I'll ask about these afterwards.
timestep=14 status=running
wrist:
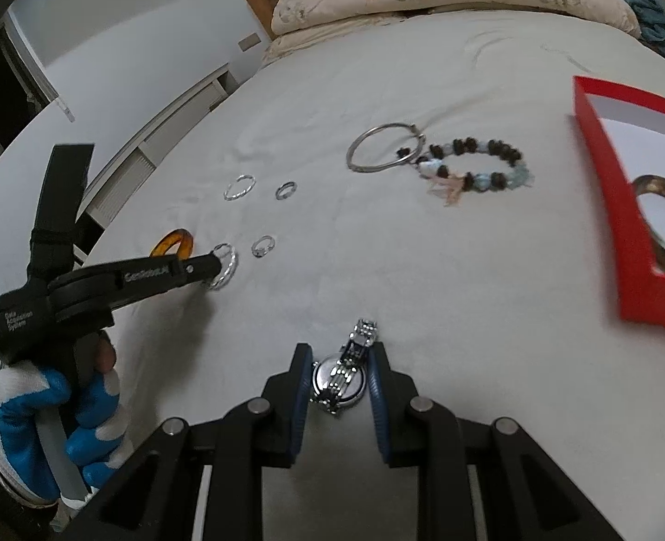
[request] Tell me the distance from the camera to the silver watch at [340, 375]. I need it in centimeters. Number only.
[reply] 11.9
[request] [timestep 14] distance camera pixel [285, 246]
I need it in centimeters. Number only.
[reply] 19.5
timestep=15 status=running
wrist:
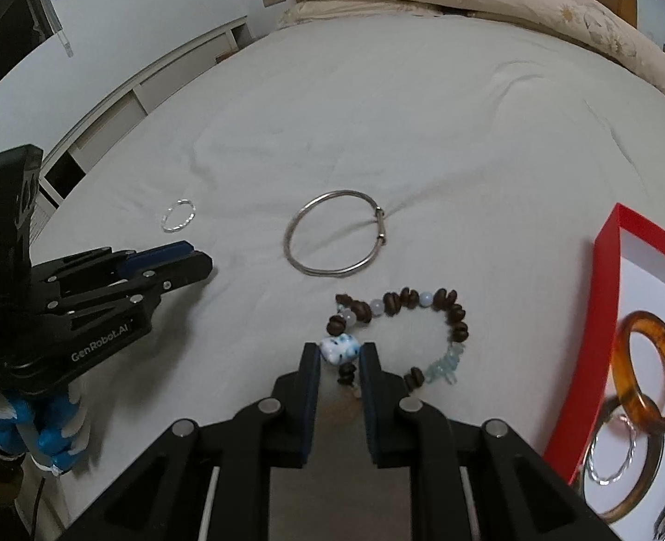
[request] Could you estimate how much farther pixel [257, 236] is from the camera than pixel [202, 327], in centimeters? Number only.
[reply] 3.1
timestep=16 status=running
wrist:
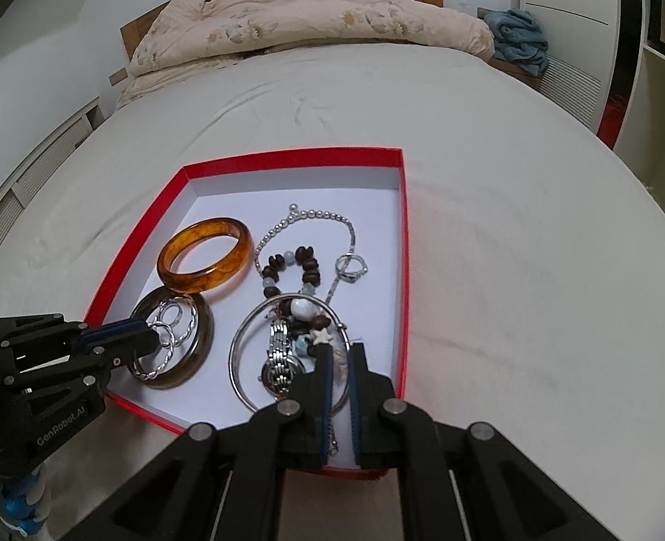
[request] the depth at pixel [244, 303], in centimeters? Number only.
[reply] 17.5
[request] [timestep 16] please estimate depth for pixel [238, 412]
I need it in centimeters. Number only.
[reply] 13.3
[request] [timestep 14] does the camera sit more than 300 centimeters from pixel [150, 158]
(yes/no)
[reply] no
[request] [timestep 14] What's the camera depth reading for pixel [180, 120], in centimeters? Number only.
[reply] 135.6
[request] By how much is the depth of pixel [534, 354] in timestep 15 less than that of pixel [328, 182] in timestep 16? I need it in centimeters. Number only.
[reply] 11.5
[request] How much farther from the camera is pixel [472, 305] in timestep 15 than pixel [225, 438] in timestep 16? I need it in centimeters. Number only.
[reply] 7.1
